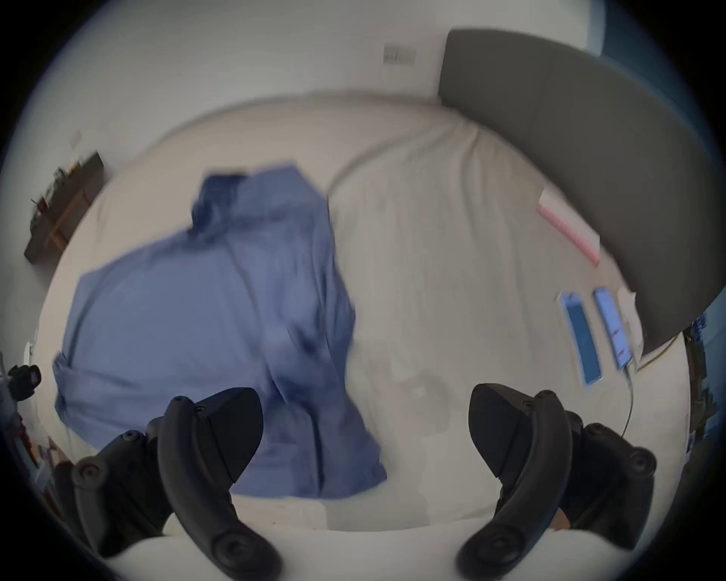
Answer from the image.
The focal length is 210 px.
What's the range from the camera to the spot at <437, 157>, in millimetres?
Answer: Around 422 millimetres.
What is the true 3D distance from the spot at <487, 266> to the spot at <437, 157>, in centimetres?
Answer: I'd say 31.7 centimetres.
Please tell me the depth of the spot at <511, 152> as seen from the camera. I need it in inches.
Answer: The depth is 21.4 inches.
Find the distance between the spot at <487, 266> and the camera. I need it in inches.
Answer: It's about 10.7 inches away.
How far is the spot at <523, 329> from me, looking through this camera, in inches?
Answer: Estimated at 8.8 inches.
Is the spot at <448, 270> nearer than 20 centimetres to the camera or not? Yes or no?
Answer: no
